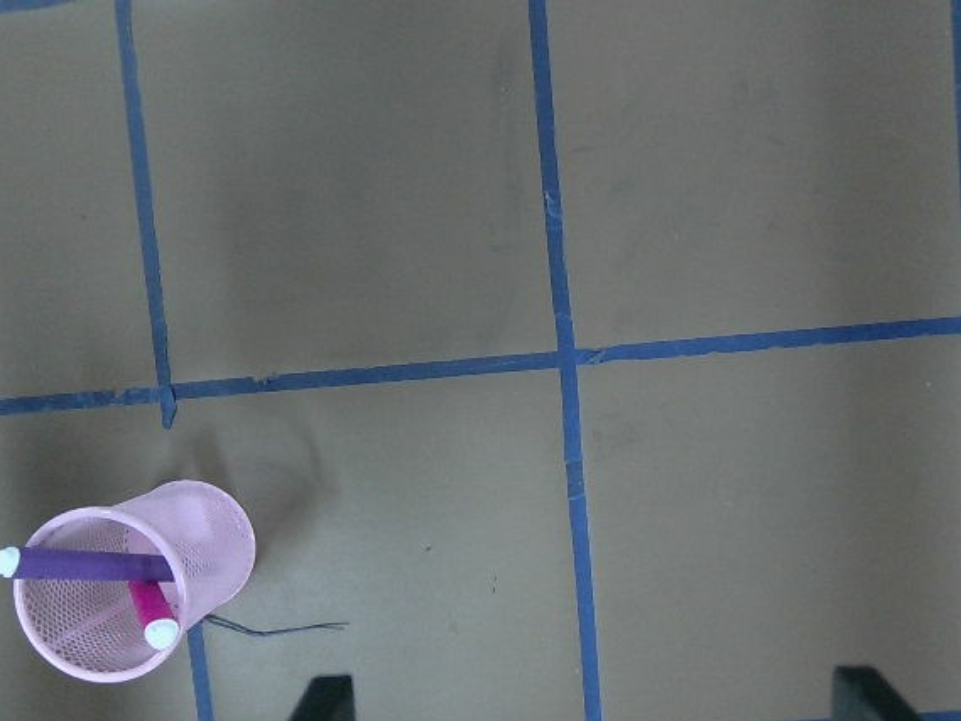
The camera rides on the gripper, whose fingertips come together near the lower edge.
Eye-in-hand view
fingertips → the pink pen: 31 cm.
